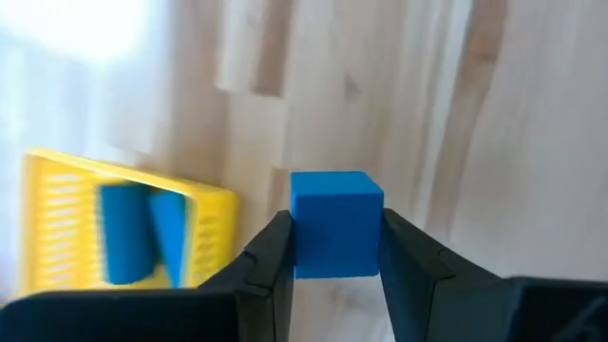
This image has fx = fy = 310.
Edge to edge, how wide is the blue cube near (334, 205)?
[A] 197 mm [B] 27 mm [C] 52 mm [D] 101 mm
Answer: B
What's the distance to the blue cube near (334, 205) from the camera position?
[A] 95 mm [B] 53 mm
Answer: A
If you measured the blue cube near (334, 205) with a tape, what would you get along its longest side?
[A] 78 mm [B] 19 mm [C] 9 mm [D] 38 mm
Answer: D
